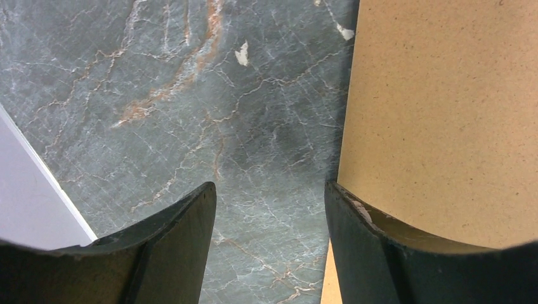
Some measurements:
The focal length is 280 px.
Operator: how much distance between gripper fingers and the hardboard at (439, 156)
(Unit: inches) No need to be exact. Answer in JSON.
Robot: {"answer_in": 3}
